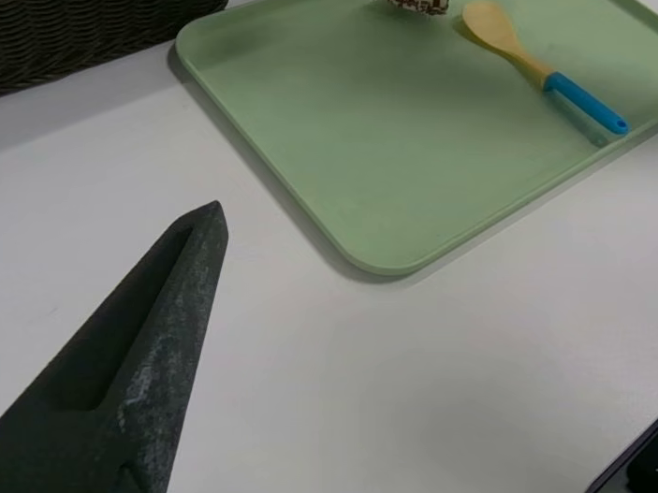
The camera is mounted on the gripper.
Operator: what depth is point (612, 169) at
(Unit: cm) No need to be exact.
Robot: Somewhere near 40 centimetres.
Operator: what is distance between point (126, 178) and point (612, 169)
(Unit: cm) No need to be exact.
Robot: 32 centimetres
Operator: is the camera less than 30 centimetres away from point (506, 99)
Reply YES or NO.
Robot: NO
